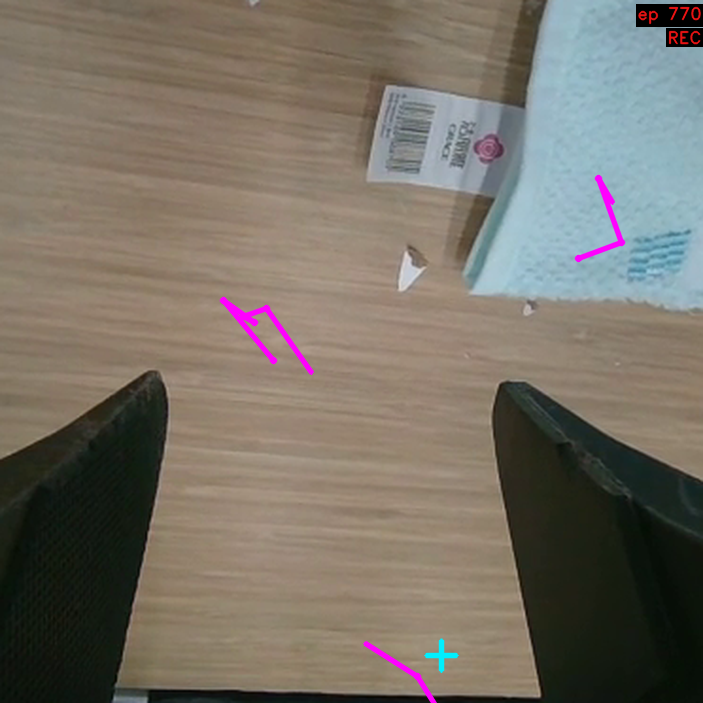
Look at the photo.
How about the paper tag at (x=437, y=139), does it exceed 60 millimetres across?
Nope.
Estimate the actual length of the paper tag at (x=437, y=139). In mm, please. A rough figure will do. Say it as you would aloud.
Forty-seven millimetres.
